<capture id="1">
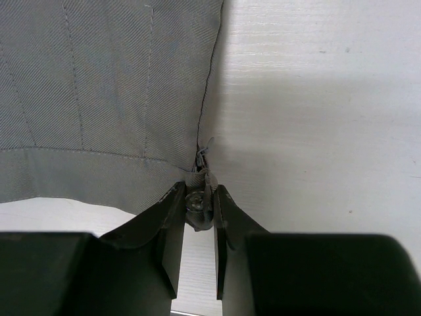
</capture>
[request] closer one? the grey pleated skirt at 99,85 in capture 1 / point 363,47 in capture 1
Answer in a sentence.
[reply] Point 363,47 in capture 1 sits closer.
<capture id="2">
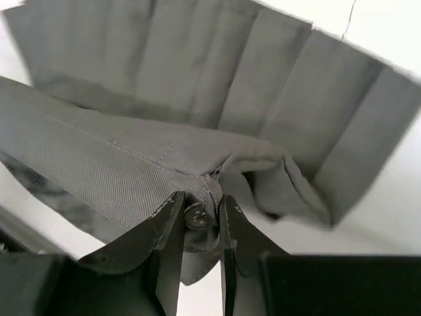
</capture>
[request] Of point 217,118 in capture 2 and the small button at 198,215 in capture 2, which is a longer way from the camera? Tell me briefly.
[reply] Point 217,118 in capture 2, by depth.
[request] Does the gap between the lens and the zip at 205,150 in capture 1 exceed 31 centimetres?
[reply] no
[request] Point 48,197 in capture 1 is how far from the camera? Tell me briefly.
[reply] About 19.6 centimetres.
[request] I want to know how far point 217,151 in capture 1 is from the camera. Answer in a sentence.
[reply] I'd say 16.5 centimetres.
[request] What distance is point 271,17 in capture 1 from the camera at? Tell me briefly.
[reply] Maybe 12.6 centimetres.
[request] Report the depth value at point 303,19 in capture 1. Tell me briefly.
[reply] 12.4 centimetres.
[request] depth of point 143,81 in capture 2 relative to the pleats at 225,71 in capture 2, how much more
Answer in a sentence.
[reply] That's about 4.7 centimetres.
